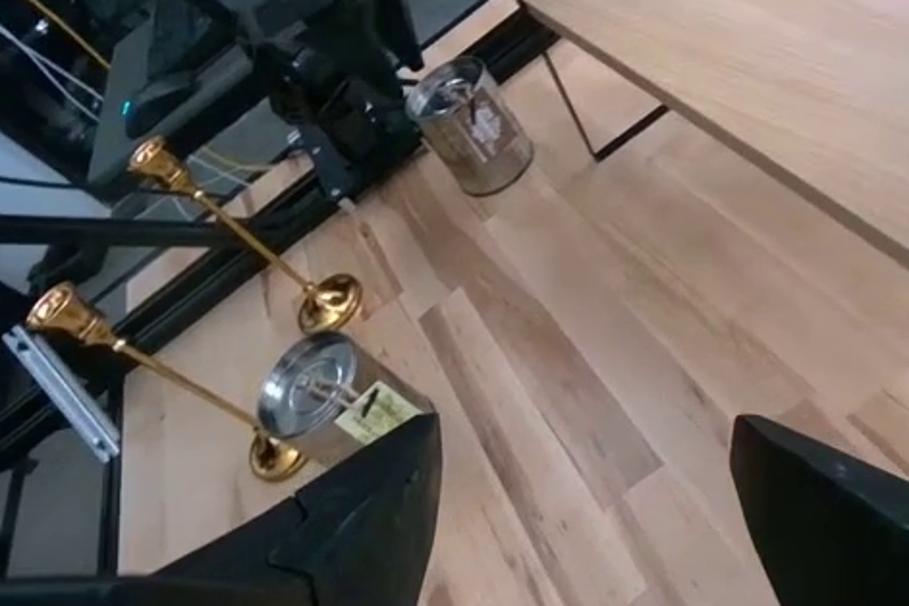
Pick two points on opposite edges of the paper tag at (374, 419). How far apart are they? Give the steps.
Physical span ≈ 3.6 cm
Edges: (355, 439), (398, 396)
Apparent span = sqrt((398 - 355)^2 + (439 - 396)^2) = 61 px
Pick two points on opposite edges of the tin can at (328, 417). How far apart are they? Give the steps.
Physical span ≈ 6.9 cm
Edges: (301, 452), (374, 360)
Apparent span = sqrt((374 - 301)^2 + (452 - 360)^2) = 117 px
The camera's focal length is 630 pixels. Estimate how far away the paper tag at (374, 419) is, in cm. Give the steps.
Distance = focal length * physical span / apparent span = 630 * 3.6 / 61 = 37.2 cm
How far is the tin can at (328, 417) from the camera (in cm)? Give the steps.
Distance = focal length * physical span / apparent span = 630 * 6.9 / 117 = 37.2 cm
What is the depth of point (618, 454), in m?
0.367
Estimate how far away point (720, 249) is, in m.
0.416
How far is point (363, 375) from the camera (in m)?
0.372
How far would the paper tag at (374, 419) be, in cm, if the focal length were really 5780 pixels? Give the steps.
Distance = focal length * physical span / apparent span = 5780 * 3.6 / 61 = 341.1 cm
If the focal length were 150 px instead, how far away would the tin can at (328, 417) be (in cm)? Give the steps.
Distance = focal length * physical span / apparent span = 150 * 6.9 / 117 = 8.8 cm
